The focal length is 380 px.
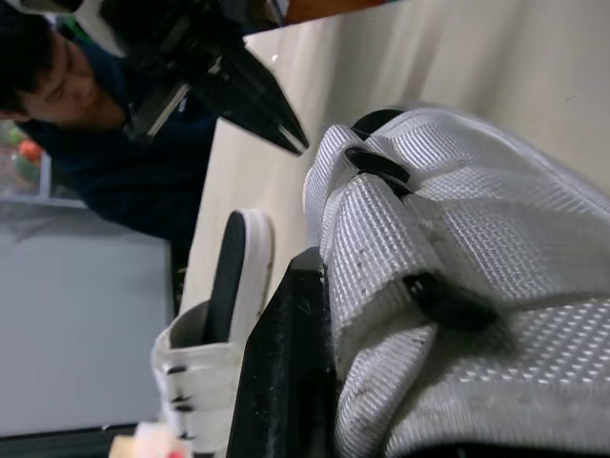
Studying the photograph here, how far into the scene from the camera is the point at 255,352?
6.2 cm

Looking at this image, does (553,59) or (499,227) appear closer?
(499,227)

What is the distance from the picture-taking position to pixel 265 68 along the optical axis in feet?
0.572

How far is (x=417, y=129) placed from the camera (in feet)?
0.328

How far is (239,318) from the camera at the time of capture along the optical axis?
0.324 meters

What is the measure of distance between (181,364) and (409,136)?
289mm

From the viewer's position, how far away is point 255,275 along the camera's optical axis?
32.3 cm

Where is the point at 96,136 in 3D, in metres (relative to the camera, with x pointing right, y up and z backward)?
(-0.490, 0.213, -0.867)

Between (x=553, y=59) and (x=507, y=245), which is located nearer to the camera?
(x=507, y=245)

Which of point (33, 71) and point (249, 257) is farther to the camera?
point (33, 71)

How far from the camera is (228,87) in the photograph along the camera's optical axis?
17.2cm

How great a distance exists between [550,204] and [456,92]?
0.397 feet

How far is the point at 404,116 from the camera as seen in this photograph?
11.1 cm

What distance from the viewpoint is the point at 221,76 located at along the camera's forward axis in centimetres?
17.1

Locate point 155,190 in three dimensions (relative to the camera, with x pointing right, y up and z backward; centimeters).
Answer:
(-36.1, 9.0, -89.4)

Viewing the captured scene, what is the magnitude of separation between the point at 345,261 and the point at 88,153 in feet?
3.197

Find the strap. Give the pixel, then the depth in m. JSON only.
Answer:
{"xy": [448, 204], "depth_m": 0.073}

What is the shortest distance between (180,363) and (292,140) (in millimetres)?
238
